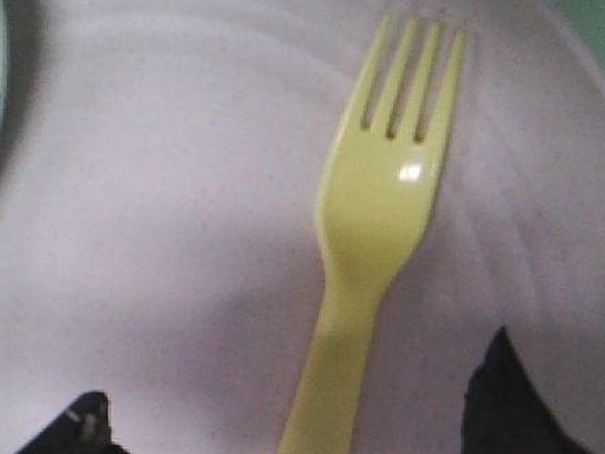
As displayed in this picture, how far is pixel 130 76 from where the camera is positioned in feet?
0.530

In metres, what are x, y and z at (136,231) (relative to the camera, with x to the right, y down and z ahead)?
(-0.040, 0.001, 0.163)

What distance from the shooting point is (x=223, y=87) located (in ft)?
0.532

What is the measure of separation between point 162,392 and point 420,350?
6.3 cm

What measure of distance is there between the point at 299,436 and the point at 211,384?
2.5cm

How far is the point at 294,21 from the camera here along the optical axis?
160 millimetres

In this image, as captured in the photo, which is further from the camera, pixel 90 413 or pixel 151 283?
pixel 151 283

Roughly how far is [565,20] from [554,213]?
1.82 inches

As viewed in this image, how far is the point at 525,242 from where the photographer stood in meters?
0.154

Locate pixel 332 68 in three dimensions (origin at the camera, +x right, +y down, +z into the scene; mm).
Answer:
(7, -37, 161)

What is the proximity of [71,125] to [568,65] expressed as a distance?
113mm

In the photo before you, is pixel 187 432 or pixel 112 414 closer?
pixel 112 414

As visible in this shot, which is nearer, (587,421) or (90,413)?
(90,413)

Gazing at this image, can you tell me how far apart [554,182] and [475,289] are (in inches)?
1.18

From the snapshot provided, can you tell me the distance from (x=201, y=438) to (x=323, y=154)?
0.076 metres

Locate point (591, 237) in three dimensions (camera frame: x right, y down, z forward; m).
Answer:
(0.061, 0.002, 0.147)

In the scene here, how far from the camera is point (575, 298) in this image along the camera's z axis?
15.0cm

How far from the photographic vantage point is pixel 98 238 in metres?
0.163

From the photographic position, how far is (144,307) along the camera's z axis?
16.4 cm

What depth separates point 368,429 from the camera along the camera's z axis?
16.3 cm

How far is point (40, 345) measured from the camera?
0.538 feet
